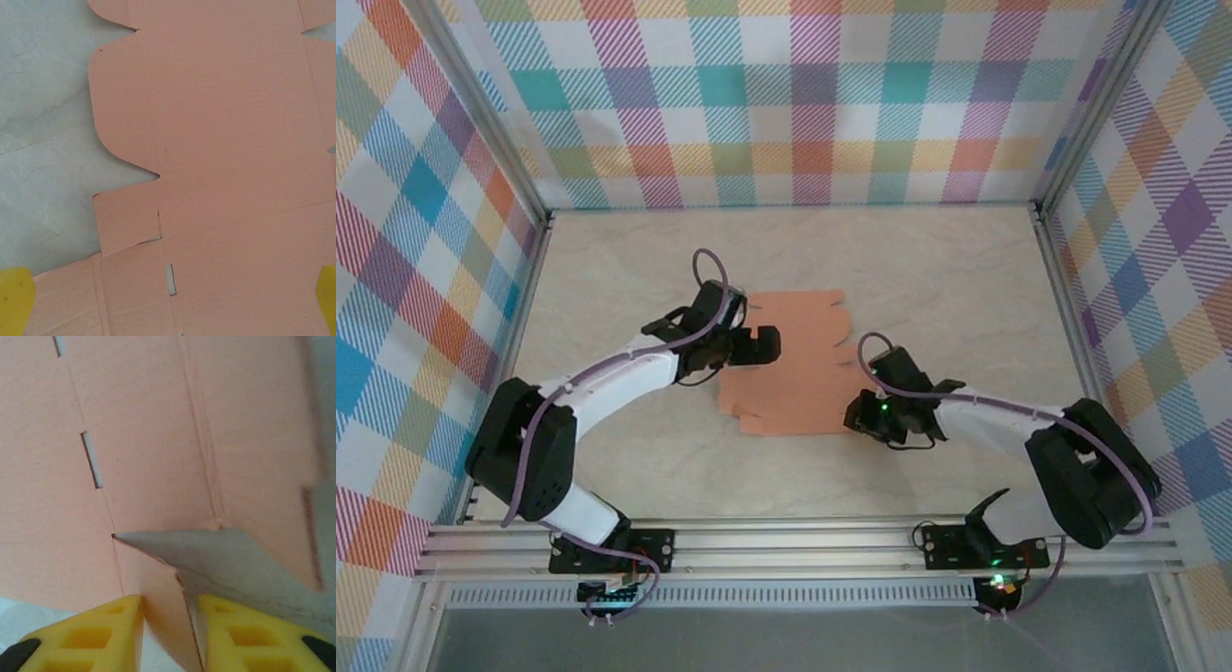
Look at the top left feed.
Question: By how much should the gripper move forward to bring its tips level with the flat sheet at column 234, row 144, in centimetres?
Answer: 12.8

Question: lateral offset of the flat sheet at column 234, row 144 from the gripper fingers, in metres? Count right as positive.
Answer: 0.045

